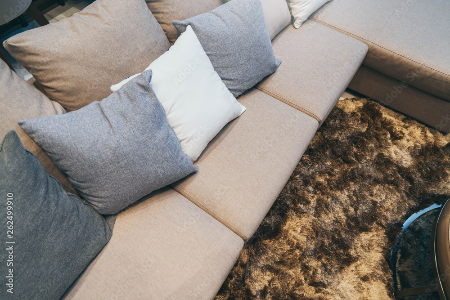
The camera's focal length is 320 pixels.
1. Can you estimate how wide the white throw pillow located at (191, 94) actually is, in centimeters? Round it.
41 cm.
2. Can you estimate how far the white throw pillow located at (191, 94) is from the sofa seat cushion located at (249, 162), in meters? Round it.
0.34 m.
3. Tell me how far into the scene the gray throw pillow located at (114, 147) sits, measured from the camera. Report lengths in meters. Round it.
1.01 m.
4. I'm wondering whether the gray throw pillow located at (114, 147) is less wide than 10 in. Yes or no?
No.
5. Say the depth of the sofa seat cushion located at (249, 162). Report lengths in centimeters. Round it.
127 cm.
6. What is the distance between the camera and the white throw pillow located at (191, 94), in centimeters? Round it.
119 cm.
